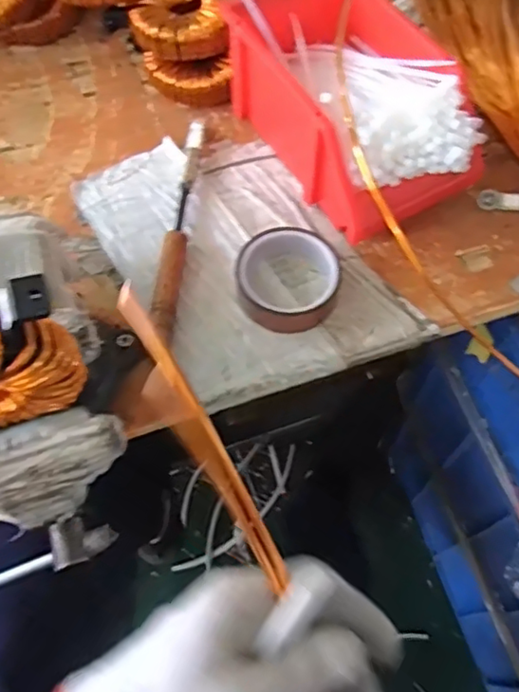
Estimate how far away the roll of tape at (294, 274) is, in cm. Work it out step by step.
Opposite edges: (287, 226), (287, 334)
Actual size across the view ≈ 9.5 cm
Apparent size = 334 - 226 = 108 px
Focal length ≈ 600 px
Depth = focal length × actual size / apparent size = 600 × 9.5 / 108 = 52.8 cm
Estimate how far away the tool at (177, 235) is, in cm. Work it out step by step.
Opposite edges: (195, 120), (159, 333)
Actual size across the view ≈ 20.2 cm
Apparent size = √((195 - 159)² + (333 - 120)²) = 216 px
Depth = focal length × actual size / apparent size = 600 × 20.2 / 216 = 56.1 cm
